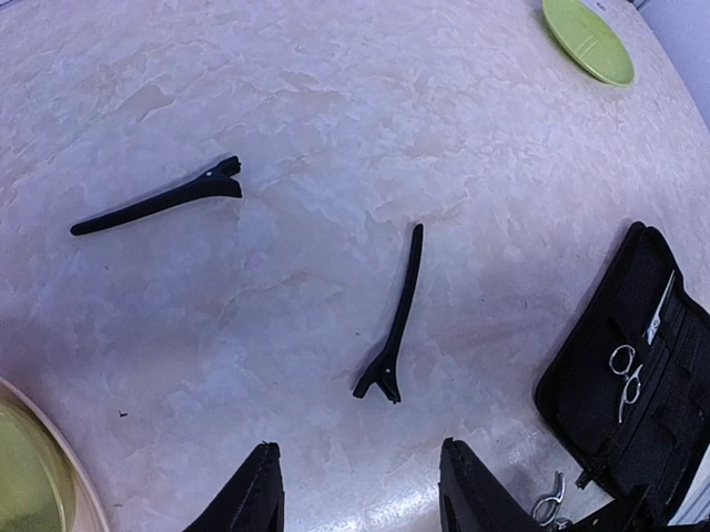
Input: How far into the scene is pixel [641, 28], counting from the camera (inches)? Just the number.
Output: 18.0
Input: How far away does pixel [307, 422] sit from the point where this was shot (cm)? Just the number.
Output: 21.3
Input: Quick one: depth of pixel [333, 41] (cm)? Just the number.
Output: 27.8
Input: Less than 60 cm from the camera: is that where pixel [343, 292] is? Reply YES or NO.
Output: YES.
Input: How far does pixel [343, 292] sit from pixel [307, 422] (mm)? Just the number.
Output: 81
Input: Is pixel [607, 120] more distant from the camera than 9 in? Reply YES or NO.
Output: YES.
